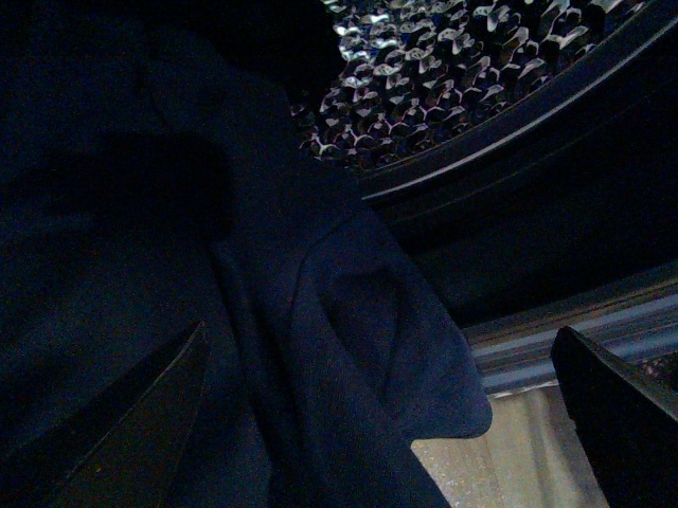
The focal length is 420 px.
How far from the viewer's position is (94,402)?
71 millimetres

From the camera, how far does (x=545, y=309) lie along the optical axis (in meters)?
0.185

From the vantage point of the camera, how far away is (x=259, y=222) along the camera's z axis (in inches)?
7.02

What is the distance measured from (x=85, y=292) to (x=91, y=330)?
15 mm

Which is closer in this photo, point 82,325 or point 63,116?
point 82,325

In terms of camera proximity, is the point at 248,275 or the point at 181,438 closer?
the point at 181,438

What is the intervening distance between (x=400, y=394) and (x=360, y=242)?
7.0 cm

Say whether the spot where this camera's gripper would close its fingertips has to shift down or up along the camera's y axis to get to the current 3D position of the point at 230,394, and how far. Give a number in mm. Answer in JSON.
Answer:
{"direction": "down", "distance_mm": 30}

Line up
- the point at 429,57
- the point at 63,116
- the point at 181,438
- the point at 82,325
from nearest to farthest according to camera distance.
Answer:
the point at 181,438 < the point at 82,325 < the point at 63,116 < the point at 429,57

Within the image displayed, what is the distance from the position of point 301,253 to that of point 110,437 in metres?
0.114

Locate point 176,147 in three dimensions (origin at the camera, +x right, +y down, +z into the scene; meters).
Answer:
(-0.079, -0.055, 0.205)

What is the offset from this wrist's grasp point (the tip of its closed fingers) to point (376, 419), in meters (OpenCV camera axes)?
(0.003, 0.037, 0.044)

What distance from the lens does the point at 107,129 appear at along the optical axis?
0.647 feet

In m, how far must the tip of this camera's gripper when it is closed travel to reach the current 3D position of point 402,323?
0.080

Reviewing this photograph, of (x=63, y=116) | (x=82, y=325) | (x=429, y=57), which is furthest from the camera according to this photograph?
(x=429, y=57)

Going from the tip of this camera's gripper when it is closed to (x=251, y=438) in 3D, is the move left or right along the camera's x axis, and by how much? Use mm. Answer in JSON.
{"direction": "left", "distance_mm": 41}

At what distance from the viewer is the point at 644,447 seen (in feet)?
0.239

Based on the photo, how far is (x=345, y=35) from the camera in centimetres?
42.0

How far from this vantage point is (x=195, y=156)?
0.666 feet

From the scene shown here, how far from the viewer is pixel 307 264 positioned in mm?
171

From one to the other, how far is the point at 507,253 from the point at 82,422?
190 mm

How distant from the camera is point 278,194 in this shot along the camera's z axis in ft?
0.643

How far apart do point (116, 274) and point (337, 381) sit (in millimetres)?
90

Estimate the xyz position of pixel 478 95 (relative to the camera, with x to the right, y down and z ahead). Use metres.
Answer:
(0.120, -0.141, 0.359)

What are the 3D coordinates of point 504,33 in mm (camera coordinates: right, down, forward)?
(140, -191, 353)

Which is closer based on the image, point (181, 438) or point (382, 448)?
point (181, 438)
